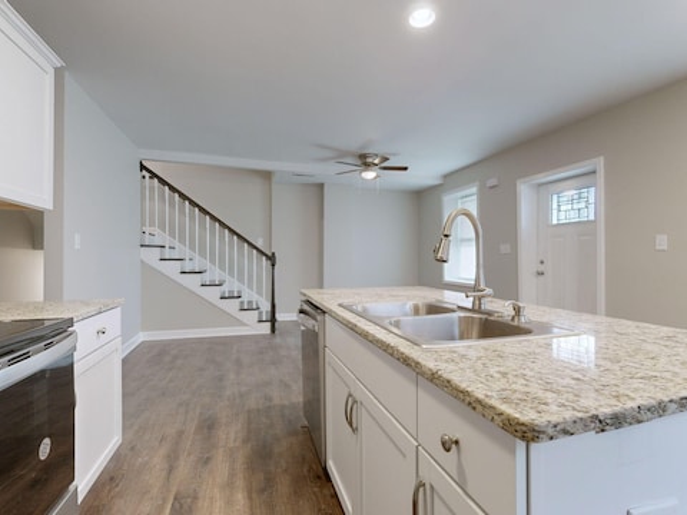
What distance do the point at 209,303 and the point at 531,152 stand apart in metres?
4.47

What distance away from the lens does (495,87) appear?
287 centimetres

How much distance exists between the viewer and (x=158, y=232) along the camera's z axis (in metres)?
5.38

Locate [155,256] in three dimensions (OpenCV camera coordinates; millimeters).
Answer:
(-2449, -10, 4933)

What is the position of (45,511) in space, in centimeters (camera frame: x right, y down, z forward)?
(-97, 83, 124)

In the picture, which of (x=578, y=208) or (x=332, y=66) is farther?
(x=578, y=208)

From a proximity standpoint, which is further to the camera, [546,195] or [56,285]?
[546,195]

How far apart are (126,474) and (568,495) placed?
208 cm

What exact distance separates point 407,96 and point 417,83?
0.75 feet

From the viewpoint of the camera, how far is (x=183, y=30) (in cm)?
220

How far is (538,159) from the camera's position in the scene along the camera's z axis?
4.01 meters

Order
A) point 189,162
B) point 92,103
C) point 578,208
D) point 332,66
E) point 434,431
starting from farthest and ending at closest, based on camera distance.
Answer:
1. point 189,162
2. point 578,208
3. point 92,103
4. point 332,66
5. point 434,431

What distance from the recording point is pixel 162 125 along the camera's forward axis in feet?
12.1

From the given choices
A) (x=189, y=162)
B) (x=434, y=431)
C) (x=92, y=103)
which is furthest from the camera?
(x=189, y=162)

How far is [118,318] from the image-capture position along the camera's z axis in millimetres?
2031

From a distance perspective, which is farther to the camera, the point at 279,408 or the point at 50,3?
the point at 279,408

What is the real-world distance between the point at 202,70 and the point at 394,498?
9.22ft

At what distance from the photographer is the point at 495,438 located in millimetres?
590

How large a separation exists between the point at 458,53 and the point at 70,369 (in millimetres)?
2680

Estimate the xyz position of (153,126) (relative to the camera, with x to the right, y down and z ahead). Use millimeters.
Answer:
(-1864, -1292, 3726)

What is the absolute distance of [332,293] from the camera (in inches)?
89.1

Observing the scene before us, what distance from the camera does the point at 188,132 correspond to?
389 cm

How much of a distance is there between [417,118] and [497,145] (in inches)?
54.1
